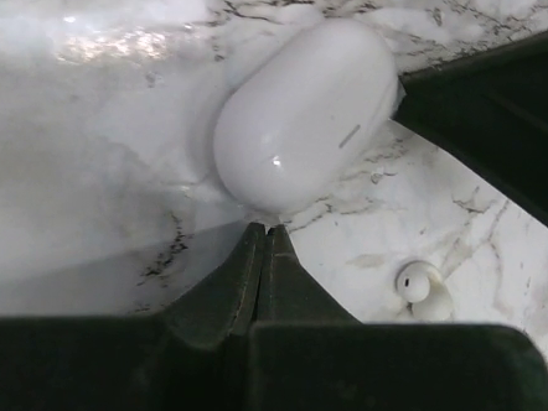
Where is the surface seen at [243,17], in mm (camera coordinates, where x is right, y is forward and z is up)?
(-9, 139, 55)

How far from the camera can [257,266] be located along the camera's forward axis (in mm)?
110

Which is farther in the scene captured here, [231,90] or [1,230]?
[231,90]

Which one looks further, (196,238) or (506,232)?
(506,232)

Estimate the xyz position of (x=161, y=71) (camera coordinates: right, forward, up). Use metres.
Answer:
(-0.030, 0.128, 0.036)

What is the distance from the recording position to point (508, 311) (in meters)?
0.253

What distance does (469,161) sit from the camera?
0.514 ft

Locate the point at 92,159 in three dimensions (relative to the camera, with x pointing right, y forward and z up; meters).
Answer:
(-0.046, 0.123, 0.012)

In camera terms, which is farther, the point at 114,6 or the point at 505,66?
the point at 505,66

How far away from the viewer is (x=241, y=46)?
140 millimetres

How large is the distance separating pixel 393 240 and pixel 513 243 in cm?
9.2

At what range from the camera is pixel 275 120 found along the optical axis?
0.407 ft

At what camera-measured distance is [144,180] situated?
131 millimetres

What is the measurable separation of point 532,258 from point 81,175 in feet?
0.770

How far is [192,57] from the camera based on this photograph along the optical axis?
13.3 centimetres

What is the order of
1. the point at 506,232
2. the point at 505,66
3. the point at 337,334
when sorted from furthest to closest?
the point at 506,232 → the point at 505,66 → the point at 337,334

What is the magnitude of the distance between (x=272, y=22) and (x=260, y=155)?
48 mm

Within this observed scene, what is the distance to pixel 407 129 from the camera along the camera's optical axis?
0.187m

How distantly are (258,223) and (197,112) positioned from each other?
0.038 metres

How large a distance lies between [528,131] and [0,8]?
142 millimetres

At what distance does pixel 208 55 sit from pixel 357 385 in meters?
0.119

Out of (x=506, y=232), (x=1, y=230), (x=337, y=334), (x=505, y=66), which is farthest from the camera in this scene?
(x=506, y=232)

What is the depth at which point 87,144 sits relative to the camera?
12.2 centimetres
